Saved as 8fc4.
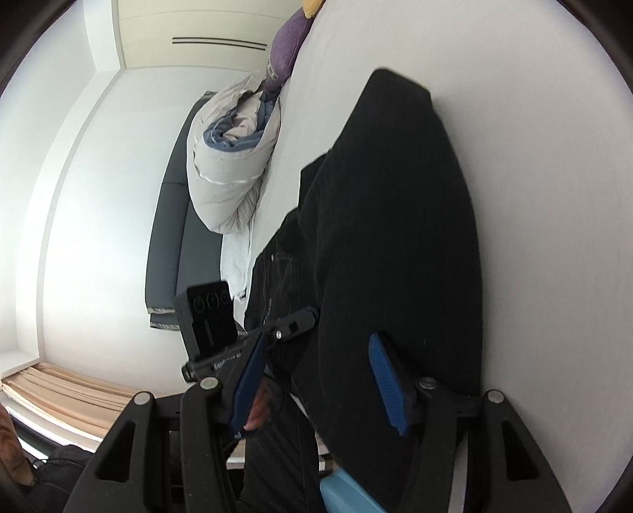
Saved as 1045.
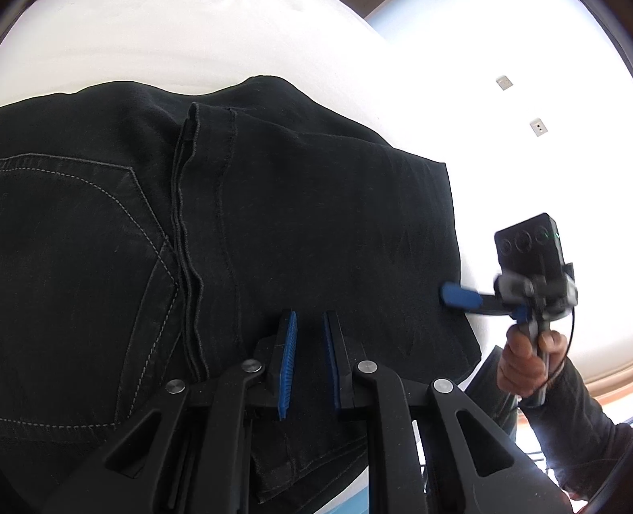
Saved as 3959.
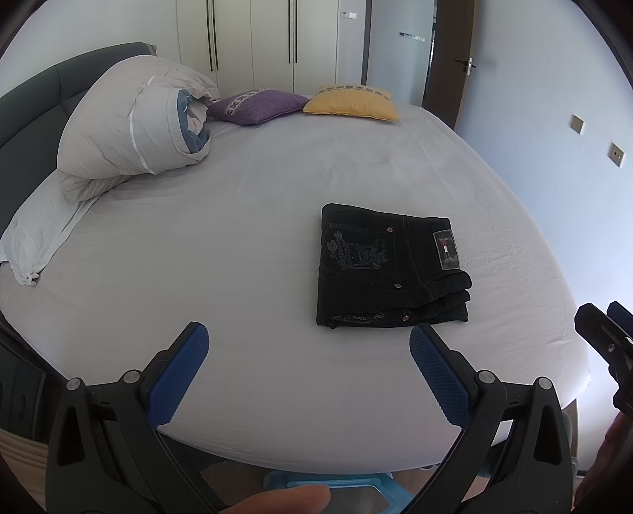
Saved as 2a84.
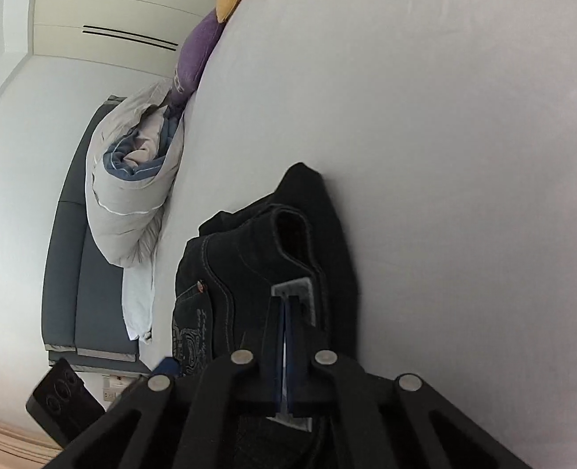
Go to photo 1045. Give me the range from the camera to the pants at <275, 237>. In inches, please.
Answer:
By my estimate, the pants at <275, 237> are 4.8 inches from the camera.
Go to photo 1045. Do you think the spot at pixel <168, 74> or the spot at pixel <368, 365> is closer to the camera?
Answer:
In the comparison between the spot at pixel <168, 74> and the spot at pixel <368, 365>, the closer to the camera is the spot at pixel <368, 365>.
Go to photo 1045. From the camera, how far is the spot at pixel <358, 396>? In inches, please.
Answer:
The depth at the spot at pixel <358, 396> is 2.6 inches.
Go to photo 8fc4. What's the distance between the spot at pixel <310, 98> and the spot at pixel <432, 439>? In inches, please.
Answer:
Taking depth into account, the spot at pixel <310, 98> and the spot at pixel <432, 439> are 19.6 inches apart.
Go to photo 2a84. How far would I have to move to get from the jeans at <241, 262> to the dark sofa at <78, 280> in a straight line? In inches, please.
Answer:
In the real scene, the jeans at <241, 262> and the dark sofa at <78, 280> are separated by 55.7 inches, point to point.
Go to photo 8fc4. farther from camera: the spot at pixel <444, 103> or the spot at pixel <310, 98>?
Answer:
Of the spot at pixel <444, 103> and the spot at pixel <310, 98>, the camera is farther from the spot at pixel <310, 98>.
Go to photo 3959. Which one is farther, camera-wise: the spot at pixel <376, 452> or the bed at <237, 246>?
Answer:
Comparing the spot at pixel <376, 452> with the bed at <237, 246>, the object at greater depth is the bed at <237, 246>.
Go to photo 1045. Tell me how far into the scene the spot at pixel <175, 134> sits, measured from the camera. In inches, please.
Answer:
The spot at pixel <175, 134> lies at roughly 4.0 inches from the camera.
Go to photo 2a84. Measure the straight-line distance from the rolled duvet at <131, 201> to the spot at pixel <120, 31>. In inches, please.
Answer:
The actual distance between the rolled duvet at <131, 201> and the spot at pixel <120, 31> is close to 74.7 inches.
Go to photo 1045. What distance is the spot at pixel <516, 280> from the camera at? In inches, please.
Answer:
The spot at pixel <516, 280> sits 5.0 inches from the camera.
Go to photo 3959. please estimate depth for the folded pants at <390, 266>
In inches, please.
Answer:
In camera coordinates, the folded pants at <390, 266> have a depth of 14.1 inches.
